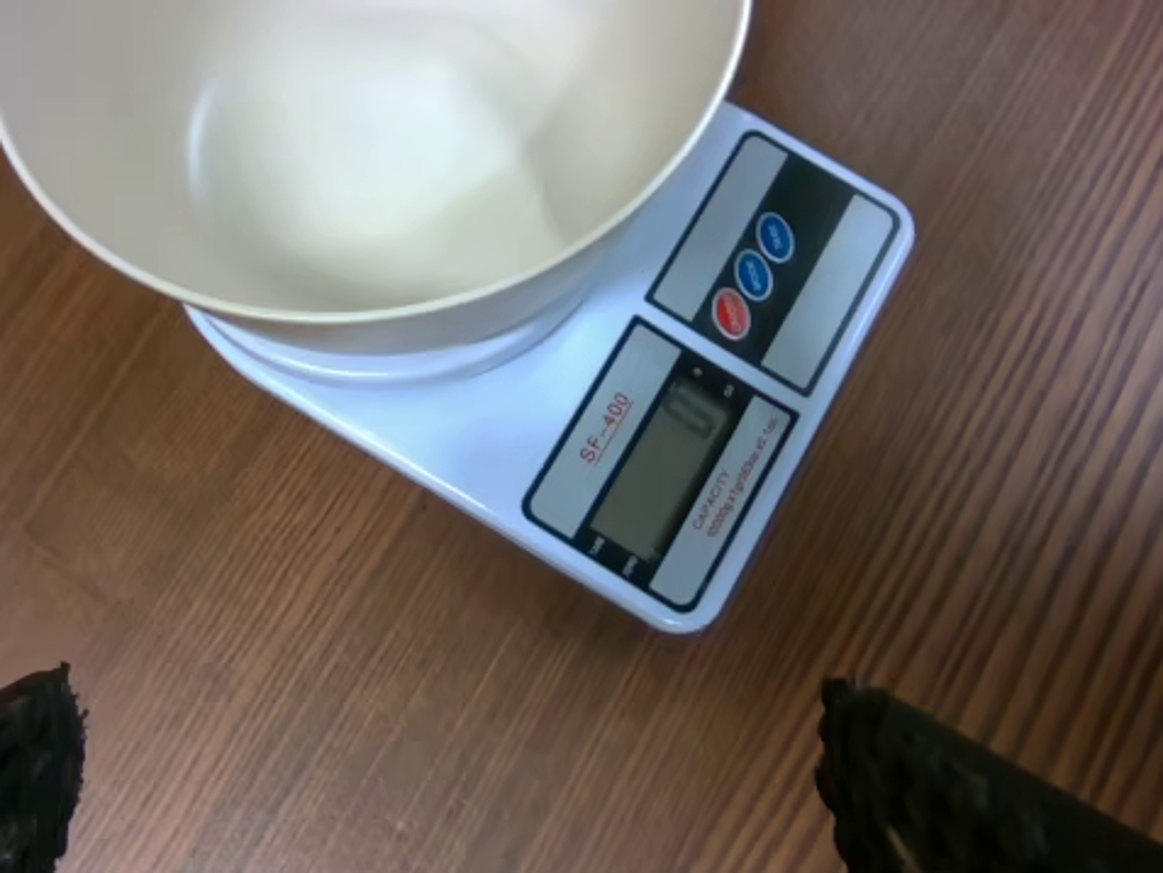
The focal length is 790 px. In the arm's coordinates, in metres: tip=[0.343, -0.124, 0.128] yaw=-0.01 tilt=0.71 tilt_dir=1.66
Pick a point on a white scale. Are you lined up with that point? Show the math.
White scale: at (608, 427)
Spot straight below the gripper: (502, 673)
Gap right in the image ≈ 0.031 m
Gap up in the image ≈ 0.069 m
Image right, in the arm's axes = (cos(yaw), sin(yaw)) = (cos(-0.01), sin(-0.01)) = (1.000, -0.010)
Image up, in the arm's axes = (-sin(yaw), cos(yaw)) = (0.010, 1.000)
Move = gap right * image right + gap up * image up = 0.031 * (1.000, -0.010) + 0.069 * (0.010, 1.000) = (0.032, 0.069) m
Goal = tip + move = (0.343, -0.124) + (0.032, 0.069) = (0.375, -0.055) m
Distance to move = sqrt(0.032^2 + 0.069^2) = 0.076 m
Lined up (within 0.02 m)? 0.076 >= 0.02, so no
